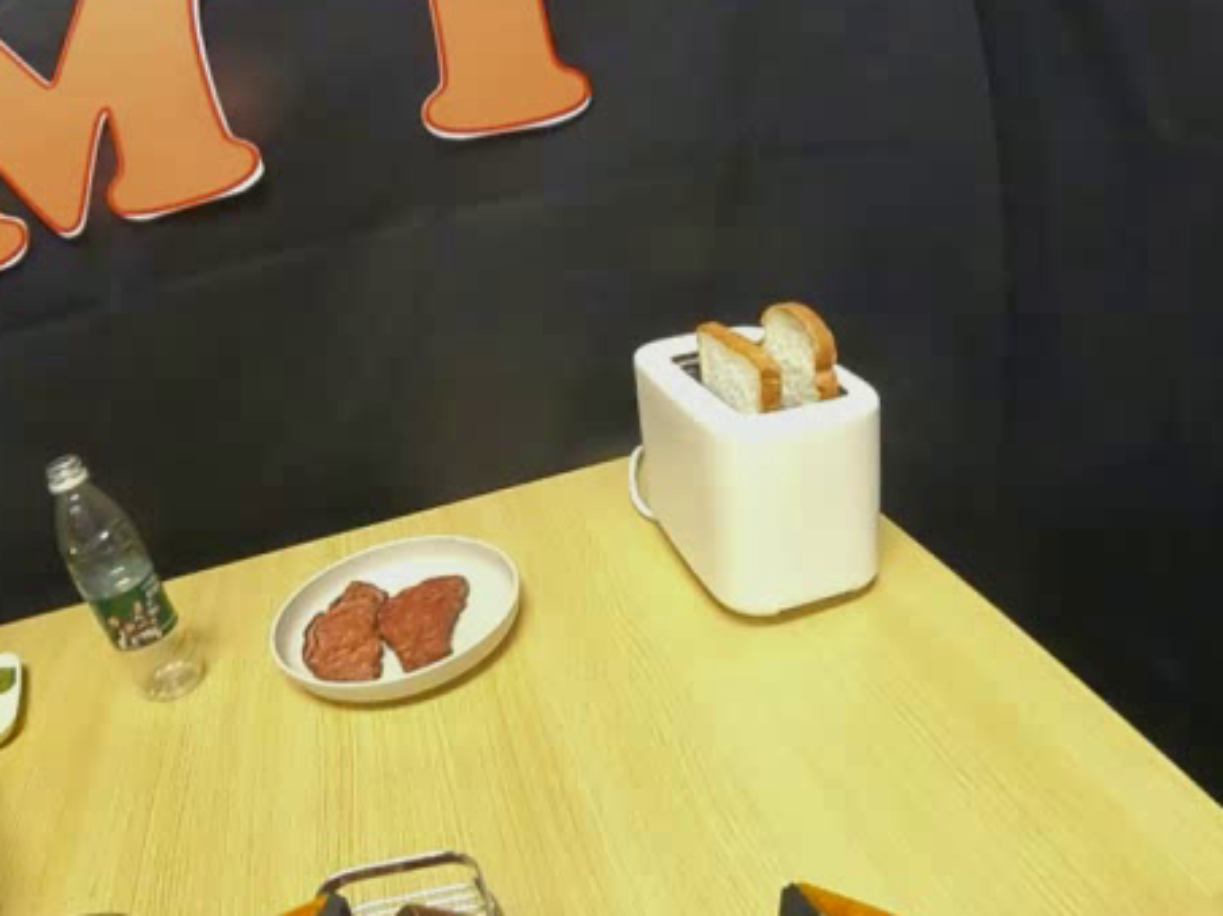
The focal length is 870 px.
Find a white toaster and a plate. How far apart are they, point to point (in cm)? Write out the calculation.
White toaster: pixel (751, 485), depth ≈ 51.2 cm
Plate: pixel (417, 557), depth ≈ 71.9 cm
Difference across the image ≈ 24.1 cm
Depth difference = 71.9 − 51.2 = 20.7 cm
Total distance = √(difference across the image² + depth difference²) = √(24.1² + 20.7²) = 31.8 cm
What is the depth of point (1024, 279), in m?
0.84
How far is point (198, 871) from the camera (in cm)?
43.8
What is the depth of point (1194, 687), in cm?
73.7
